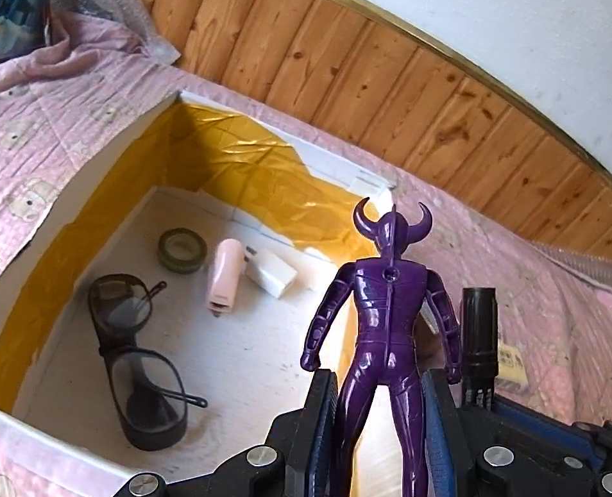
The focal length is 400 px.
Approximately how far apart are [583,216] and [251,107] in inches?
26.47

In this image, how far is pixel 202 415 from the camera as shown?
0.872ft

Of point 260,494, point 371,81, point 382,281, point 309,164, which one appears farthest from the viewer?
point 371,81

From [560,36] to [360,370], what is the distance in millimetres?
664

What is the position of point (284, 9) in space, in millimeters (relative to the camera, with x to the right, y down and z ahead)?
(-50, -383, 557)

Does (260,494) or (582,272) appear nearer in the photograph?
(260,494)

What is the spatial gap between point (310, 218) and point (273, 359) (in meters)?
0.149

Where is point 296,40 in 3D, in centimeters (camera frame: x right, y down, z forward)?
(-2.8, -33.9, 58.6)

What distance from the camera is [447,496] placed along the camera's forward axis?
6.5cm

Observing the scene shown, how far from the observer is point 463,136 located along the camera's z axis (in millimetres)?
632

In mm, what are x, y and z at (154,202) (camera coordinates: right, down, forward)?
(-159, -49, 393)

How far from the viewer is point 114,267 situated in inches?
12.70

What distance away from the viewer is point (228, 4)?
56.2 cm

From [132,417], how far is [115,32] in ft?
2.016

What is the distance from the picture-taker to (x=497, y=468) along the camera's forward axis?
0.214ft

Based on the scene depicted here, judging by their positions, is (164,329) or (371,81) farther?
(371,81)

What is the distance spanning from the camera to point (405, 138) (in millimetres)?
658

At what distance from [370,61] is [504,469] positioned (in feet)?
2.074

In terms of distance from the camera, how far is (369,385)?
108mm

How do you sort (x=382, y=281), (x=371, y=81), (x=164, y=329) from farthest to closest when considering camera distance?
1. (x=371, y=81)
2. (x=164, y=329)
3. (x=382, y=281)

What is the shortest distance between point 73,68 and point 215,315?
466mm

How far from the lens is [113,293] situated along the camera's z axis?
0.297 metres

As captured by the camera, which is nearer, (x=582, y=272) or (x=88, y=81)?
(x=88, y=81)
